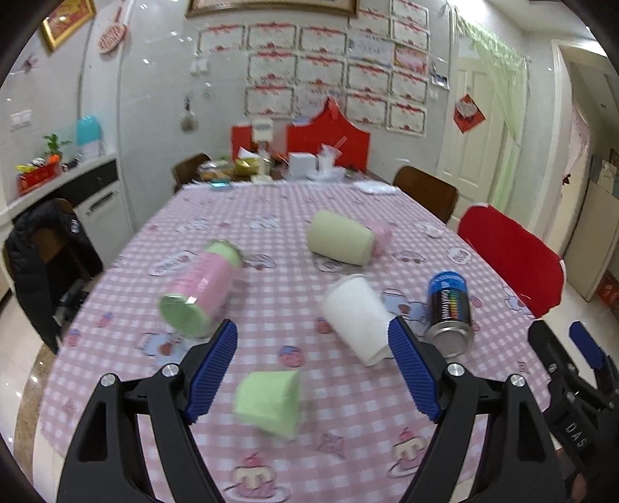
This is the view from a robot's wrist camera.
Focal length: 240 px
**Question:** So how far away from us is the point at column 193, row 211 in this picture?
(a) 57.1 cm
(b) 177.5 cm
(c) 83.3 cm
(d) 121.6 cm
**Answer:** a

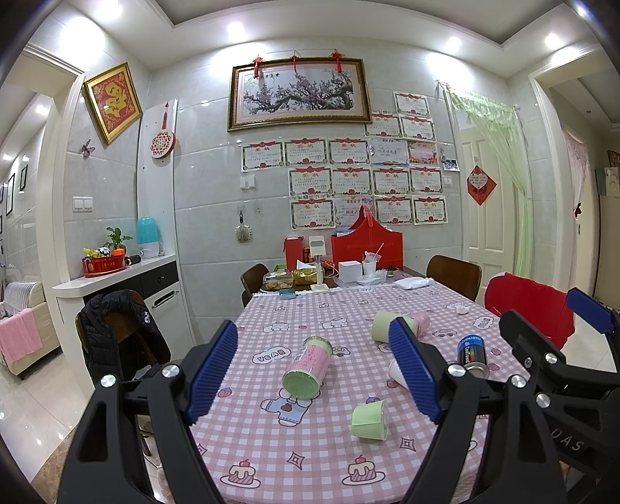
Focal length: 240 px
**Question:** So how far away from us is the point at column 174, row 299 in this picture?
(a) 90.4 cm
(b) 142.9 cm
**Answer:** b

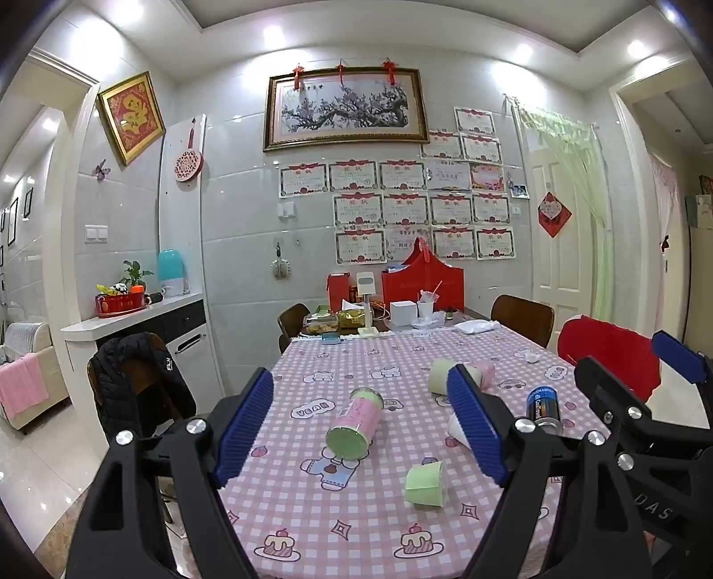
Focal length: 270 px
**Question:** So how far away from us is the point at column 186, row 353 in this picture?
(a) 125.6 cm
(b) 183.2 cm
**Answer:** a

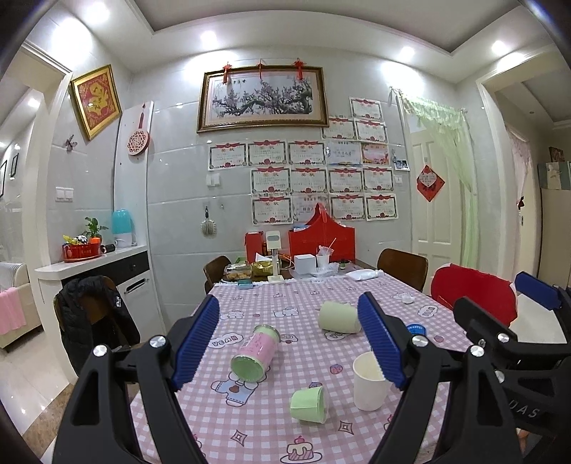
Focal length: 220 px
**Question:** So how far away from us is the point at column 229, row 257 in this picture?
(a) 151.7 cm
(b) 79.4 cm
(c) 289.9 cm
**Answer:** a

